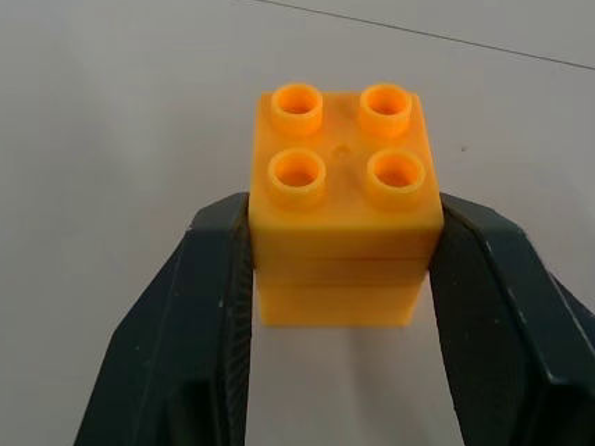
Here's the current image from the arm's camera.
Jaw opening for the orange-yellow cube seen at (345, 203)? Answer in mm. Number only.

30

